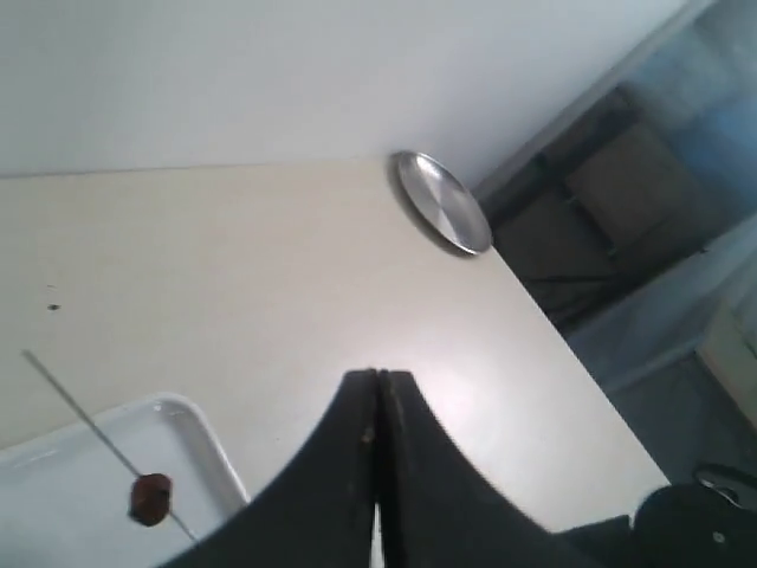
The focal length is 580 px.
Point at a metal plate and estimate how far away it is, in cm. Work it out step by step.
Location: (442, 200)
Endpoints: (398, 155), (489, 246)
Size in pixels = √((489 − 398)² + (246 − 155)²) = 129 px
Actual size ≈ 20.5 cm
Distance from the camera = focal length × actual size / size in pixels = 580 × 20.5 / 129 = 92.2 cm
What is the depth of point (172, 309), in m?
0.466
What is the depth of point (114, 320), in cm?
42.6
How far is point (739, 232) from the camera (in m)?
2.021
